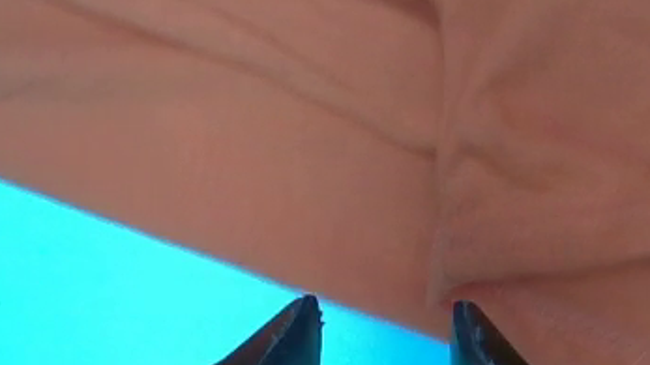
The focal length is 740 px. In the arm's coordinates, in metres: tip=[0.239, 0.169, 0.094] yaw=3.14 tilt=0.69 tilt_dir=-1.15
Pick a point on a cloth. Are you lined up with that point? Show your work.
Cloth: pixel (628, 64)
Where the gripper would land if it went straight down: (464, 238)
Gap right in the picture ≈ 0.041 m
Gap up in the picture ≈ 0.049 m
Picture right, in the arm's axes = (cos(yaw), sin(yaw)) = (cos(3.14), sin(3.14)) = (-1.000, 0.002)
Picture up, in the arm's axes = (-sin(yaw), cos(yaw)) = (-0.002, -1.000)
Move = gap right * picture right + gap up * picture up = 0.041 * (-1.000, 0.002) + 0.049 * (-0.002, -1.000) = (-0.041, -0.049) m
Goal = tip + move = (0.239, 0.169) + (-0.041, -0.049) = (0.198, 0.120) m
Distance to move = sqrt((-0.041)^2 + (-0.049)^2) = 0.064 m
Lined up (within 0.02 m)? 0.064 >= 0.02, so no
